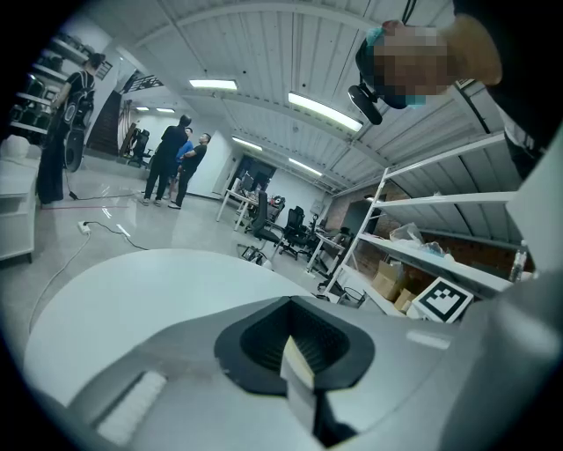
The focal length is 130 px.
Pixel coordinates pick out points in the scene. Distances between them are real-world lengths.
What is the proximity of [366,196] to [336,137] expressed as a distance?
127.3cm

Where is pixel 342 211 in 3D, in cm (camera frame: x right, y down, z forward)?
(173.6, -50.7, 379.3)

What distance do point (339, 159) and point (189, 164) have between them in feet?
11.54

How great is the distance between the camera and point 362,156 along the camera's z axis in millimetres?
2570

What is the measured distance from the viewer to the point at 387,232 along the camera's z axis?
181.4 centimetres

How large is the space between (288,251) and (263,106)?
3.34 meters

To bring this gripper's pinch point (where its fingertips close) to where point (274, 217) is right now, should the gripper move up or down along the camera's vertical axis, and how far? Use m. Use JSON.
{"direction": "up", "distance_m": 0.320}

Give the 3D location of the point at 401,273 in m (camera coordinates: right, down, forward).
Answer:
(0.865, 0.333, 0.771)

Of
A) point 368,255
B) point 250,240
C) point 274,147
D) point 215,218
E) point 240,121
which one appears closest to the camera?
point 368,255

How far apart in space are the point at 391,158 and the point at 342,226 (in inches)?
70.53

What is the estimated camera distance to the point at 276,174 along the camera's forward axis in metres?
4.49

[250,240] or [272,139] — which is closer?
[250,240]

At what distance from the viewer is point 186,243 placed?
136.8 centimetres

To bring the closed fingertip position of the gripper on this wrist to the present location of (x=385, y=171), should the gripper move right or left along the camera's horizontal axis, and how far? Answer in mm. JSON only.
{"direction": "right", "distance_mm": 1316}

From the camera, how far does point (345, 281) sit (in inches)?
88.03

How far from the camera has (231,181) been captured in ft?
15.85

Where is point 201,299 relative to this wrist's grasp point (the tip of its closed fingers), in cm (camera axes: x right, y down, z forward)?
(-13.7, 5.6, 6.3)

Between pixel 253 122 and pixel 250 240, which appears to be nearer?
pixel 250 240

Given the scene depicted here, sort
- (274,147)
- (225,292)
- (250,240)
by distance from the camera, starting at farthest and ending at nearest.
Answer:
(274,147) → (250,240) → (225,292)

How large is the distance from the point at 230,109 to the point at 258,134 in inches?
46.41

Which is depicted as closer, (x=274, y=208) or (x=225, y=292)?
(x=225, y=292)

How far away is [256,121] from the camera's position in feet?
10.18

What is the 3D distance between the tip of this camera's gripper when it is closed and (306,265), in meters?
2.82

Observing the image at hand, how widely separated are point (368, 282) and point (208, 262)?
54.23 inches

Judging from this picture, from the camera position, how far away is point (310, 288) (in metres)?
1.82

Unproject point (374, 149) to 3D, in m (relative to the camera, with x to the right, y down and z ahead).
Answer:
(1.825, -1.624, 2.176)

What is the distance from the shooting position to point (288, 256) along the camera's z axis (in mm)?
2828
